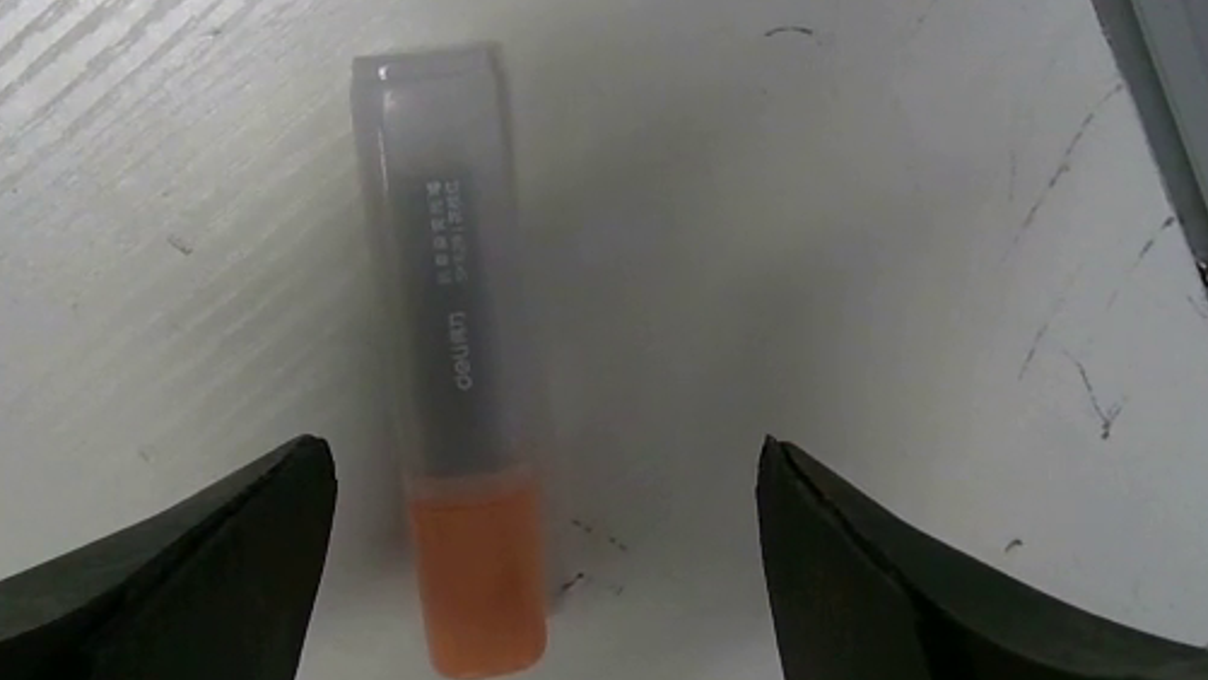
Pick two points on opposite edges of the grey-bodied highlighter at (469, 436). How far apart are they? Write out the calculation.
Real size ≈ 11.6 cm
Endpoints: (423, 52), (499, 675)
Size in the image = √((499 - 423)² + (675 - 52)²) = 628 px
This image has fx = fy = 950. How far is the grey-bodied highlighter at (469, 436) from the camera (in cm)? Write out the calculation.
Depth = focal length × real size / size in the image = 950 × 11.6 / 628 = 17.5 cm
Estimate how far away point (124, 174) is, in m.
0.155
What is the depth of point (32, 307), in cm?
16.0
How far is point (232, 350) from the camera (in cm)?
16.9
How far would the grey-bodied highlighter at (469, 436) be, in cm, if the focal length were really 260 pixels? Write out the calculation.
Depth = focal length × real size / size in the image = 260 × 11.6 / 628 = 4.8 cm
